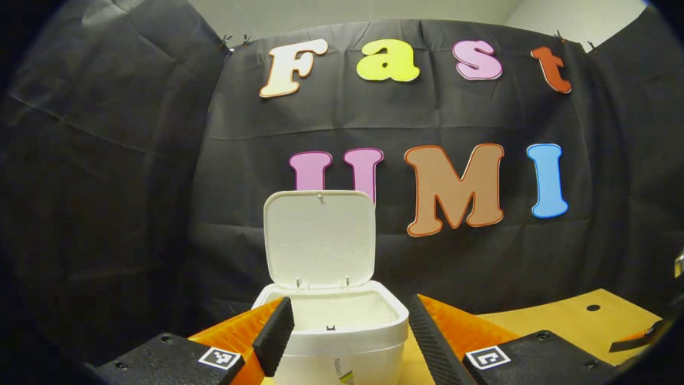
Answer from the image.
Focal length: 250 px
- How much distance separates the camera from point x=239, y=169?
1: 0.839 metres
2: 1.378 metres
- 1
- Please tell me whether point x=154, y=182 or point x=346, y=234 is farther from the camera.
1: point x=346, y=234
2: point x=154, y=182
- 2
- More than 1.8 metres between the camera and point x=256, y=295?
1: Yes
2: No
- 2
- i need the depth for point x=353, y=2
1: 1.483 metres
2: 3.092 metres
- 1
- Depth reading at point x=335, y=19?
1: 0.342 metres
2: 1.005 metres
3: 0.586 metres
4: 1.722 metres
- 4
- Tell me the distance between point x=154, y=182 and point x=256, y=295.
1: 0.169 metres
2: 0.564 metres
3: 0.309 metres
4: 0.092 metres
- 2
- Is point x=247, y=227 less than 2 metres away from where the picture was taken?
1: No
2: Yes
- 2
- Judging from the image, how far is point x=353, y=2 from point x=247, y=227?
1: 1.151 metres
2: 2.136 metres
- 2
